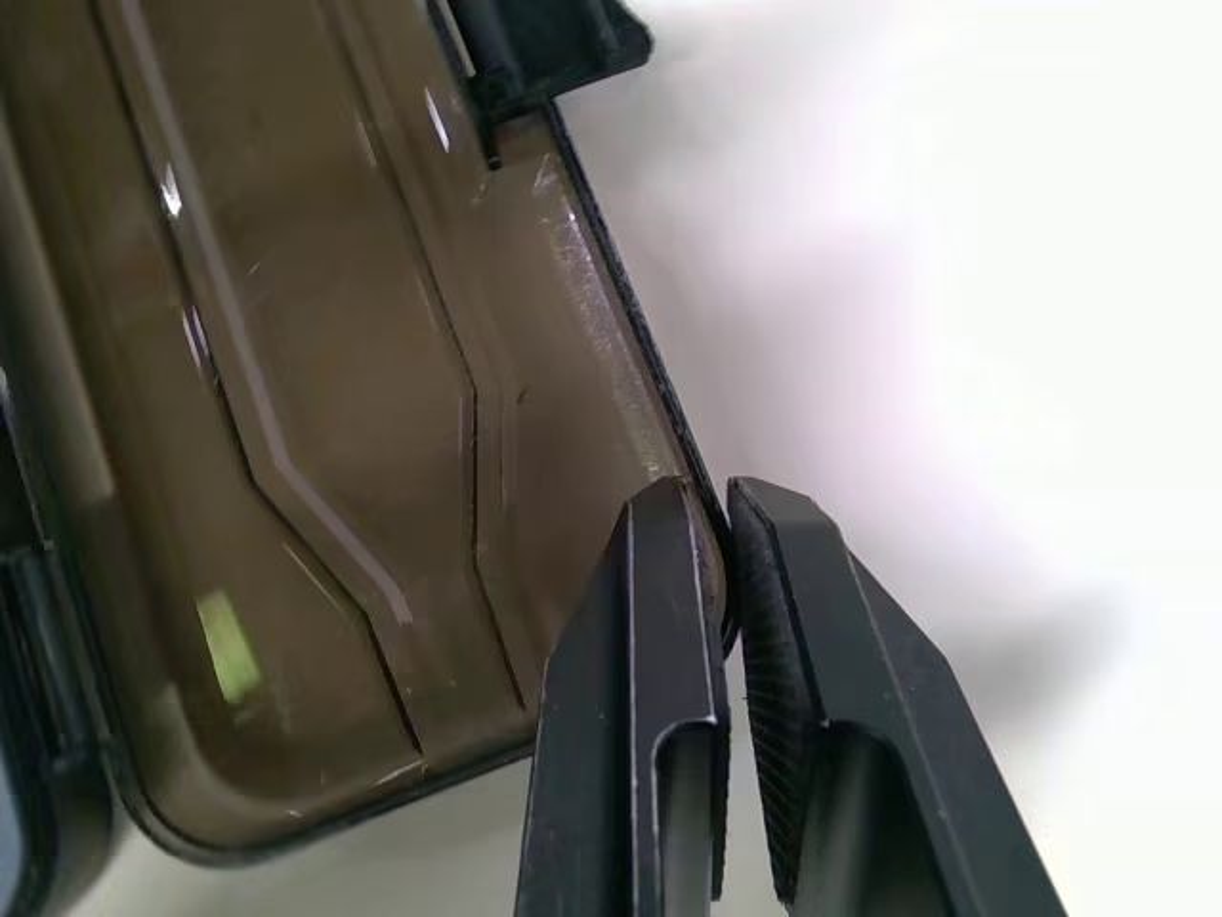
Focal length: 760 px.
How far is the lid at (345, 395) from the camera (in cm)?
10.3
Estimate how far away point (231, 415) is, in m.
0.105
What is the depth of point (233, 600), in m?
0.100
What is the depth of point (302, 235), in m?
0.110
